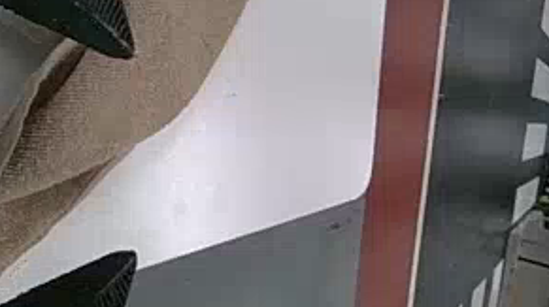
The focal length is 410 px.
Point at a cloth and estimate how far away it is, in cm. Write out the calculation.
Pixel: (99, 102)
Edges: (43, 64), (161, 127)
Apparent size = sqrt((161 - 43)^2 + (127 - 64)^2) = 134 px
True size: about 8.6 cm
Distance = focal length * true size / apparent size = 410 * 8.6 / 134 = 26.3 cm
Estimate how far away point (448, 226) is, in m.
3.675
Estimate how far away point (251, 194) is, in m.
0.401
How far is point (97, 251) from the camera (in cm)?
28.7
